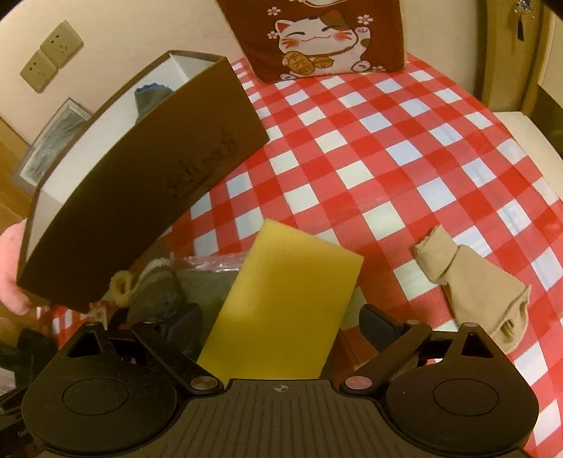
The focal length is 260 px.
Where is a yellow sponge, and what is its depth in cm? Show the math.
Location: (282, 299)
Edge pixels: (228, 291), (334, 338)
Apparent size = sqrt((334 - 228)**2 + (338 - 291)**2) = 116 px
Physical size ~ 6.9 cm
Depth = focal length * physical size / apparent size = 260 * 6.9 / 116 = 15.5 cm
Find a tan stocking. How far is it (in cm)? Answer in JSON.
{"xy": [475, 285], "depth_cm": 13.8}
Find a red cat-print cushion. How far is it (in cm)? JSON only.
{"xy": [320, 39], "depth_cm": 26.6}
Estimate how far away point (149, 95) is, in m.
0.347
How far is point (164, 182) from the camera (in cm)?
24.9
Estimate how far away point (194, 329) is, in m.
0.118
